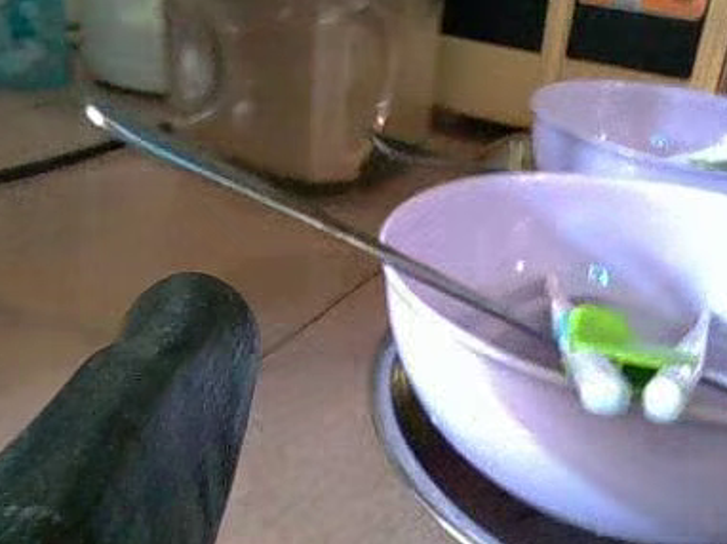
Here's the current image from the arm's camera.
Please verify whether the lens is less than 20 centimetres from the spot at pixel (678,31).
Nope.
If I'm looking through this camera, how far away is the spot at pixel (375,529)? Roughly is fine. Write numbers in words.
Nineteen centimetres.
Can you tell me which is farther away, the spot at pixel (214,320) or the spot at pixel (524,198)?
The spot at pixel (524,198).
